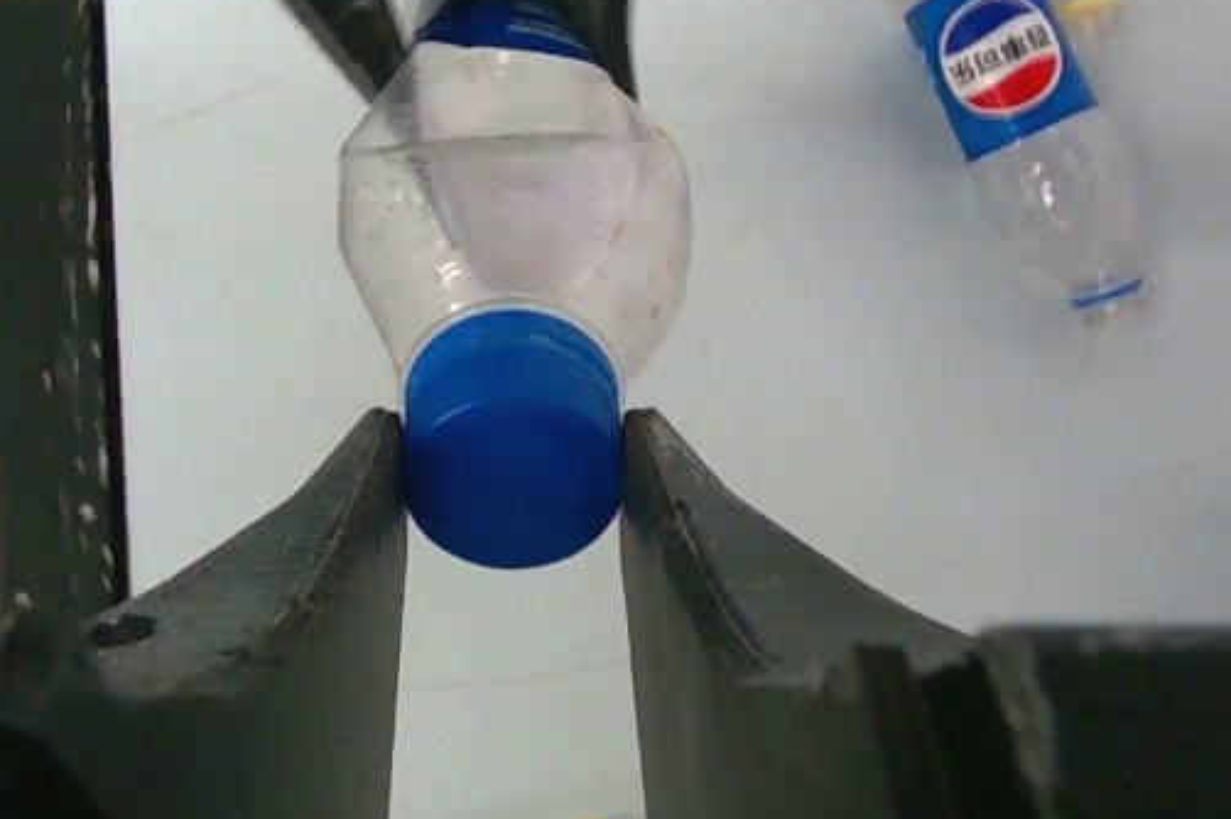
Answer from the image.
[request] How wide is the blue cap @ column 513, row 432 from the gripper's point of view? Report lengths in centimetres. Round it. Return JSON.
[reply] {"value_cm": 3}
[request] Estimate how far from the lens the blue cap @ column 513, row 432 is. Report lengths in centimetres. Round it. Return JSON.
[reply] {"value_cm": 13}
